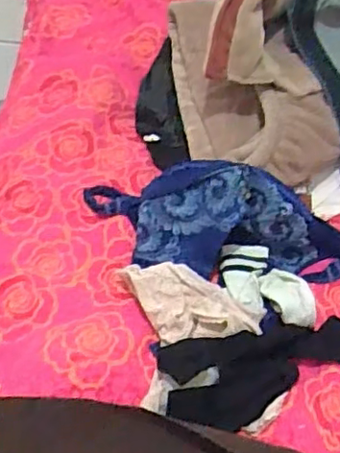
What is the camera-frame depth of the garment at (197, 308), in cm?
78.5
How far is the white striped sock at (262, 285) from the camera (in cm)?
83.9
